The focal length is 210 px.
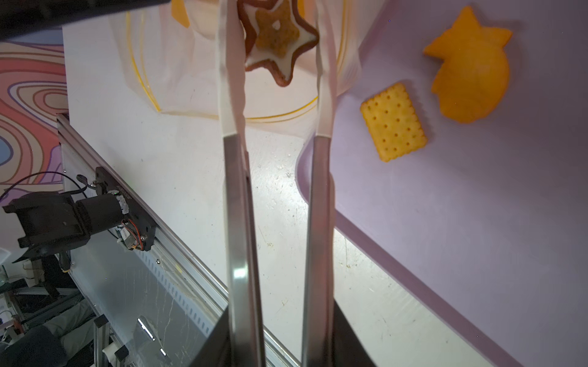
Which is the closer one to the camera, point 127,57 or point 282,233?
point 282,233

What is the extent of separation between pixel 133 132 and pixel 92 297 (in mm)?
640

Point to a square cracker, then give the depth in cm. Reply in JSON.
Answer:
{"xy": [394, 122], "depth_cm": 15.9}

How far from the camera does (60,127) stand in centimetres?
50.2

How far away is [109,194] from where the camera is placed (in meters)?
0.39

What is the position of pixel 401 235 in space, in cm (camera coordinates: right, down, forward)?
(10.3, 4.3, 18.1)

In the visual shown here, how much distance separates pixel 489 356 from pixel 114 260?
26.84 inches

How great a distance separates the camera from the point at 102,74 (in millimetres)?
364

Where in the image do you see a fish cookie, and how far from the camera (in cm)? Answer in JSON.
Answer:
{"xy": [471, 73], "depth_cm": 12.9}

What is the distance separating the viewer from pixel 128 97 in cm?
34.0

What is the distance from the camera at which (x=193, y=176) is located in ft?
0.99

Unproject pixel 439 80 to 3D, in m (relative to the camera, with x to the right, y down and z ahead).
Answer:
(0.105, -0.065, 0.139)

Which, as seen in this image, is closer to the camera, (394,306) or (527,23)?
(527,23)

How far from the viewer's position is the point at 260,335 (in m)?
0.06

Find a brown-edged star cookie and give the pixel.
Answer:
(277, 41)

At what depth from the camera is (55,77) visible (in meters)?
0.46

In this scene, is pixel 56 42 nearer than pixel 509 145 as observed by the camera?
No

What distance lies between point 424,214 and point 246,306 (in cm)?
16.1

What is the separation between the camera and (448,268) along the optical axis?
0.554 ft

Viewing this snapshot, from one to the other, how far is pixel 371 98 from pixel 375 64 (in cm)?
2.6
